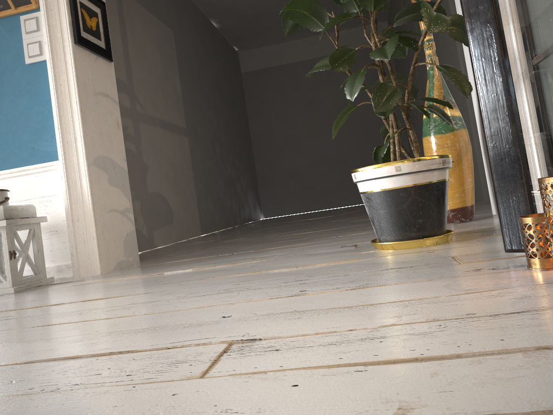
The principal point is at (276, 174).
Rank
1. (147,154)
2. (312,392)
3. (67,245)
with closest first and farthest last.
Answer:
(312,392) → (67,245) → (147,154)

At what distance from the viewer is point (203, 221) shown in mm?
5277

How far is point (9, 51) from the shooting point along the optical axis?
251 cm

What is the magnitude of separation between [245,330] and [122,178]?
6.78 feet

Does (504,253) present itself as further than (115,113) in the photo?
No

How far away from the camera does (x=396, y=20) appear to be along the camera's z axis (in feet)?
5.61

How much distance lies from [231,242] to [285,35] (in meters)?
1.59

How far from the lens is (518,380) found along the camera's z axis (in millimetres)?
490

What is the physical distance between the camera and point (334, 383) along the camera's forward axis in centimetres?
55

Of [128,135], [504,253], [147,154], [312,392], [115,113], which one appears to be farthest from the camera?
[147,154]

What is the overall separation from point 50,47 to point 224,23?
197 inches

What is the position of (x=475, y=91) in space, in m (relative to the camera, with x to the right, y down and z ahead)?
(0.99, -0.42, 2.39)

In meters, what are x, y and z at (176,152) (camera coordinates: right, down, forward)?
(-1.01, -0.23, 4.82)

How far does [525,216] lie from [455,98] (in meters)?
3.16

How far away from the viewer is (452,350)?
23.5 inches

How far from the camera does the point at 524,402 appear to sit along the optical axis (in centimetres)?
44

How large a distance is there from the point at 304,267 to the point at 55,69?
1.70 m

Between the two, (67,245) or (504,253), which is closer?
(504,253)

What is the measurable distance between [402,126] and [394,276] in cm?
718

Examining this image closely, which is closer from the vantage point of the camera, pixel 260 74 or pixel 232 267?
pixel 232 267

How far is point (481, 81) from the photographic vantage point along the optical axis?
1.19 meters

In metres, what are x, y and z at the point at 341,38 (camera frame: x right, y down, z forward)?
(1.11, -2.35, 8.23)

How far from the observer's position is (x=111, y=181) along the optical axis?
2.59 metres
